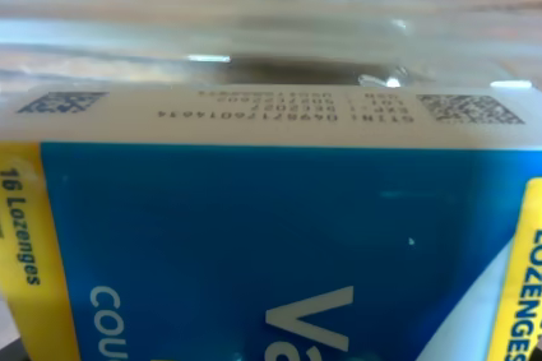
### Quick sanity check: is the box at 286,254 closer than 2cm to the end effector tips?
No.

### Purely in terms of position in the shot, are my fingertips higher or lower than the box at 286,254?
Lower.

